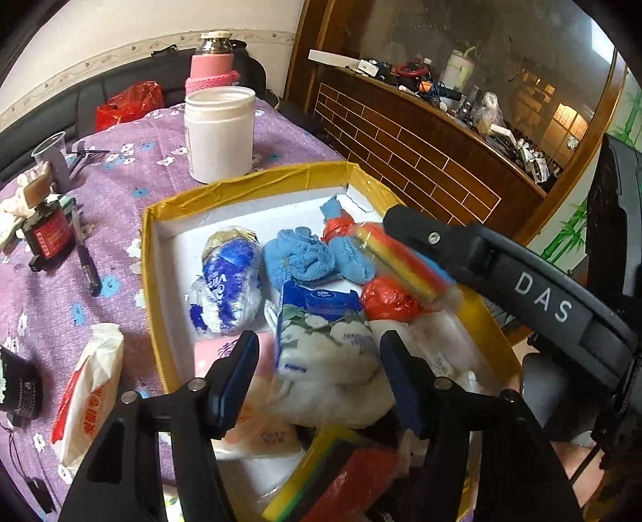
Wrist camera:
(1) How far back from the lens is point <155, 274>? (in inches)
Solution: It's roughly 6.3in from the lens.
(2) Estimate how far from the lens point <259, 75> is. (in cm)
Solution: That's 106.2cm.
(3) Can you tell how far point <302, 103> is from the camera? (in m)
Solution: 1.193m.
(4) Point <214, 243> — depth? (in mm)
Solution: Roughly 182mm.
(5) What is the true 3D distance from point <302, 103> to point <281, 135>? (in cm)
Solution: Straight line: 113.6cm.
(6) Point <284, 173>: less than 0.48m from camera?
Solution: yes
